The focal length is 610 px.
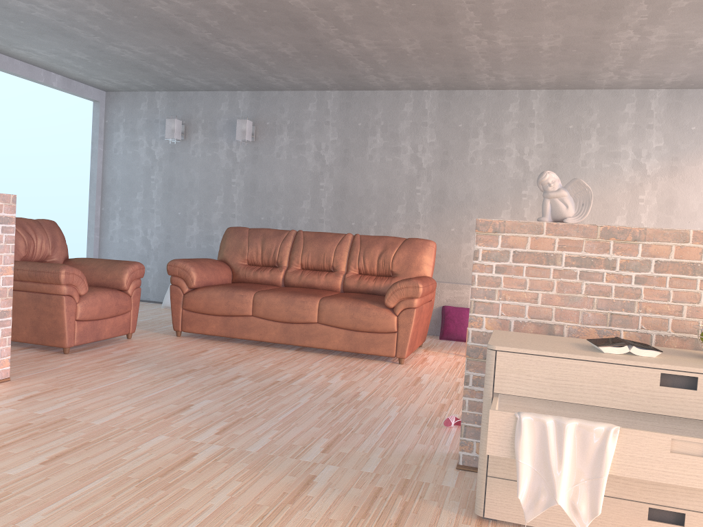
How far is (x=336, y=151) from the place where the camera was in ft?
21.3

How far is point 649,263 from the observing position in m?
2.33

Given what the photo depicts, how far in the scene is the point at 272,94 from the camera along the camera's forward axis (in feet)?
21.9

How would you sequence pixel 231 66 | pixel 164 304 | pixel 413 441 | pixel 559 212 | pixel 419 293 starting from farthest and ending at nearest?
pixel 164 304
pixel 231 66
pixel 419 293
pixel 413 441
pixel 559 212

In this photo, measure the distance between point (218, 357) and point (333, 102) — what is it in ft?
10.6

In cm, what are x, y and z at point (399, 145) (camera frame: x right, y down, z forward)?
(50, -122, 630)

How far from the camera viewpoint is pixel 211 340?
5089mm

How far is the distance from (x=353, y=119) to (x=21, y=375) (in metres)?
4.09

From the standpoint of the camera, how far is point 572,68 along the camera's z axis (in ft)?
16.8

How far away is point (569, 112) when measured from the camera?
582cm

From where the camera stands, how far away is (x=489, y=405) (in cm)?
207

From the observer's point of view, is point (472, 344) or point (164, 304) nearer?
point (472, 344)

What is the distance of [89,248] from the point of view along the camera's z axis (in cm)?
731

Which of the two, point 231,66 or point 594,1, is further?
point 231,66

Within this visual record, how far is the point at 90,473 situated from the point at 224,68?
4484 millimetres

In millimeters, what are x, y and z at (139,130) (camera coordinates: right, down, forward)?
(-2495, -1573, 7171)

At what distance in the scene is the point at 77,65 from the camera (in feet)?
20.0

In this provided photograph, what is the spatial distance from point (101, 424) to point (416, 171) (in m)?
4.23

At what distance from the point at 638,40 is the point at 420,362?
111 inches

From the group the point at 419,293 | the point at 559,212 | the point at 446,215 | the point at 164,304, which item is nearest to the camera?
the point at 559,212

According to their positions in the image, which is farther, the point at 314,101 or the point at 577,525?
the point at 314,101

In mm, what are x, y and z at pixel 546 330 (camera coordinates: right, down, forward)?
(783, 269, 2448)

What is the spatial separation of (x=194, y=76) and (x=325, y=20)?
7.80ft
